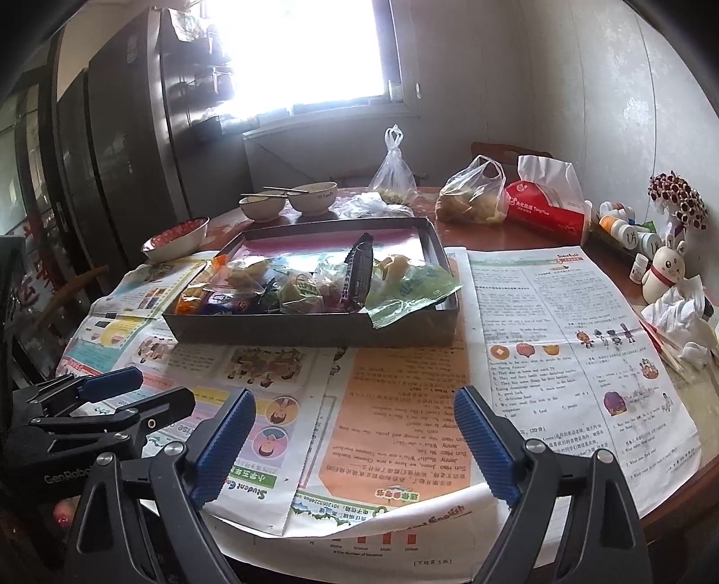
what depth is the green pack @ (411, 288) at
220 millimeters
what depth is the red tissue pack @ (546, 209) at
391 millimeters
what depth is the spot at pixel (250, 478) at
152 millimeters
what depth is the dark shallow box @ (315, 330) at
236 millimeters
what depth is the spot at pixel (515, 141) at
1041 millimeters
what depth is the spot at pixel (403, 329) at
226 millimeters
